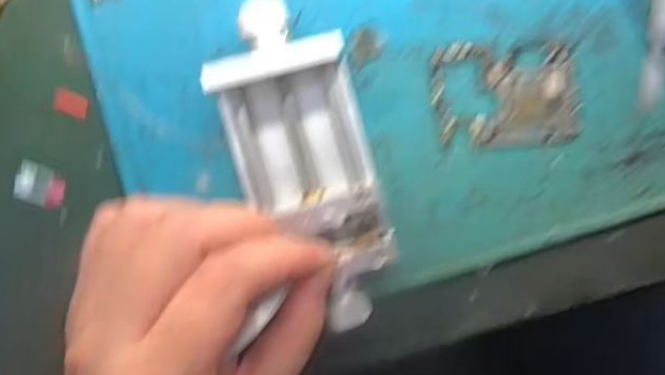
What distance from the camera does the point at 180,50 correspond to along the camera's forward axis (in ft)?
0.961

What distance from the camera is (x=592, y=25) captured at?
11.21 inches

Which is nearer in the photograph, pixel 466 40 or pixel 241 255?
pixel 241 255

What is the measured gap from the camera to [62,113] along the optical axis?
29.7 centimetres

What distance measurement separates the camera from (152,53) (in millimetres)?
294

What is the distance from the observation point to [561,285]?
297 mm

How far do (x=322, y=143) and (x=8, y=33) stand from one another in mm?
145

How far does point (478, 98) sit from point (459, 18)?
39 millimetres

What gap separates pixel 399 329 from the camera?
0.300 meters

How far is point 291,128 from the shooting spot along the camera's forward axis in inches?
11.08

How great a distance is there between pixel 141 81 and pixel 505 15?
169 millimetres

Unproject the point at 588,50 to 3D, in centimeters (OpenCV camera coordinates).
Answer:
(12.3, -6.5, 28.6)

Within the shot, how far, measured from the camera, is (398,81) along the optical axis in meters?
0.291

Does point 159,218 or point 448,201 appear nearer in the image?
point 159,218

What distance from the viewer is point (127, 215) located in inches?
9.14

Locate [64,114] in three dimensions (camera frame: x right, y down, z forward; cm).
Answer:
(-11.5, -3.3, 29.7)

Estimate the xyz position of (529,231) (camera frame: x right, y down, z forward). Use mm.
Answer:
(94, 21, 294)

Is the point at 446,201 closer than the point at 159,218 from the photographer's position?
No

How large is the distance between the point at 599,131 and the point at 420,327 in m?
0.127

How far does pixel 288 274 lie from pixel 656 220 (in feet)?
0.605

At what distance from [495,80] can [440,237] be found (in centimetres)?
7.8
